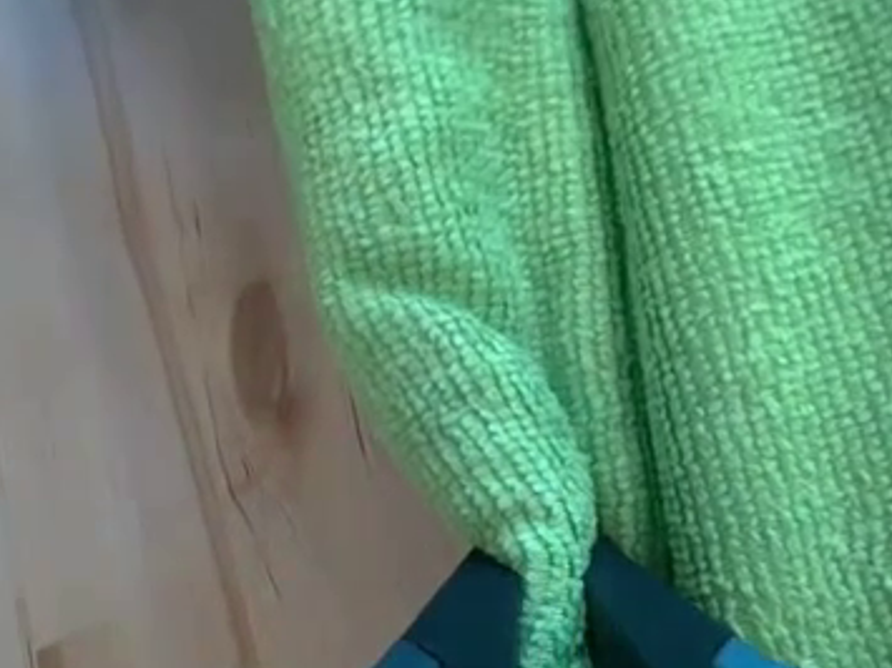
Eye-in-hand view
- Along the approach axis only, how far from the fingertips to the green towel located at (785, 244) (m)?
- 0.012 metres
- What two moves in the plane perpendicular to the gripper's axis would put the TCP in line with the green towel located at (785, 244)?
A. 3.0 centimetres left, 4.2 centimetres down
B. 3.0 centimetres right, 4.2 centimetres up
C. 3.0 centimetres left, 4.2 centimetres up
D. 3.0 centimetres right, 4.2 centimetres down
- B
